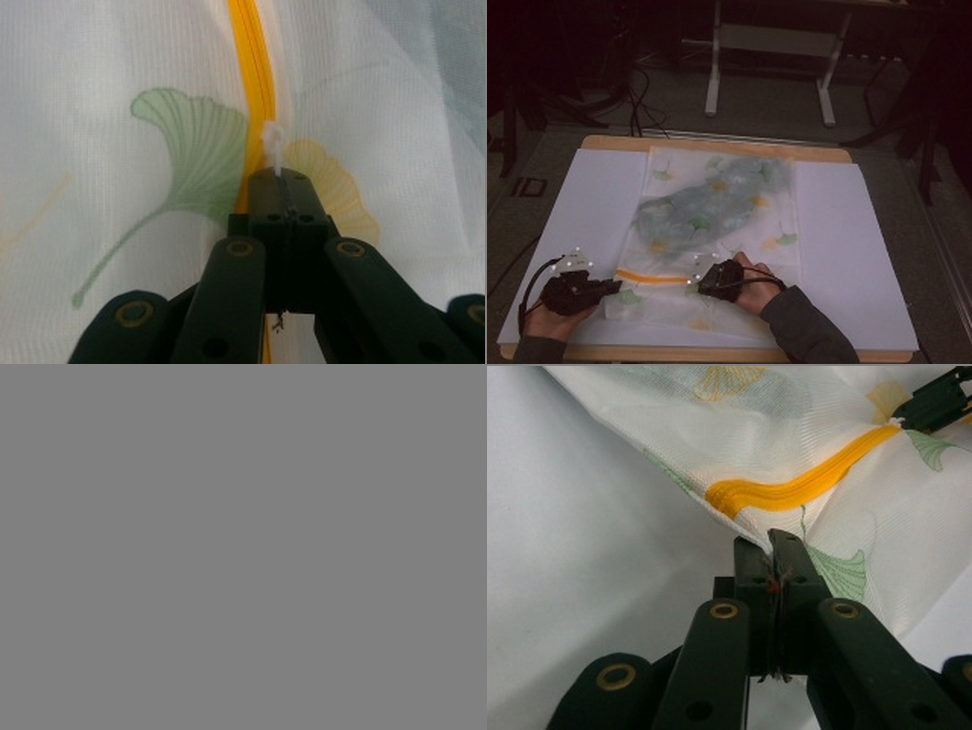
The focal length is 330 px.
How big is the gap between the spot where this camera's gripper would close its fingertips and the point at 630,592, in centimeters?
5.6

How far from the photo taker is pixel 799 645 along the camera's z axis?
0.260ft

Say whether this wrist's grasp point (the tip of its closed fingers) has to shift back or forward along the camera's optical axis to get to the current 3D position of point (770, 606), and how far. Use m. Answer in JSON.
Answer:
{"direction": "back", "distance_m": 0.032}

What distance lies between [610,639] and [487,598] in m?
0.047

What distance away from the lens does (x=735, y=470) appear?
0.162 m

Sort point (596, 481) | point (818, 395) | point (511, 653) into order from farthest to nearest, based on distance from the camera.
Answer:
point (818, 395), point (596, 481), point (511, 653)

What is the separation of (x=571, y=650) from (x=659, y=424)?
10.8cm

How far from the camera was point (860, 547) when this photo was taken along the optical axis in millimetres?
163

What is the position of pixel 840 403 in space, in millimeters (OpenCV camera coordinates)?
(71, -92, 207)

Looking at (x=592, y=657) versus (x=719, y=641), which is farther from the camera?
(x=592, y=657)

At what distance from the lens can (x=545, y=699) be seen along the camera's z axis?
11.2 centimetres

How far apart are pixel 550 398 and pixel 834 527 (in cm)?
15.6

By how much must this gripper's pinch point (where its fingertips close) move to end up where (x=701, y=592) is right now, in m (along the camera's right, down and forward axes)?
(-0.023, 0.011, 0.027)

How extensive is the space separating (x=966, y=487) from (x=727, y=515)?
16.5 centimetres

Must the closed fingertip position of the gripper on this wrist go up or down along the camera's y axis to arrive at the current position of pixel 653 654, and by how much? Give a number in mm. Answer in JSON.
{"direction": "down", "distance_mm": 33}

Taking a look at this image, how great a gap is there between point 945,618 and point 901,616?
0.028 m

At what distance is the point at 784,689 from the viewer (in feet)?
0.427

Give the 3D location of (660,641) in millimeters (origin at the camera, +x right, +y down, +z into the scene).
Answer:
(-27, 36, 128)

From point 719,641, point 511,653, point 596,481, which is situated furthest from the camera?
point 596,481

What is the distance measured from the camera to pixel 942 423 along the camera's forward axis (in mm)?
204

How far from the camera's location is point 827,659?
2.59 inches

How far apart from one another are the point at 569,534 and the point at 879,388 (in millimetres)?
221

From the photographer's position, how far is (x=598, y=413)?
0.145m

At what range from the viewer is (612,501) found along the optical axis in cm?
14.8

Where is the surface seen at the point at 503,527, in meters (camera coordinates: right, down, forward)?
(-0.091, -0.008, 0.133)

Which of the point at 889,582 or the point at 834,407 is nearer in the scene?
the point at 889,582
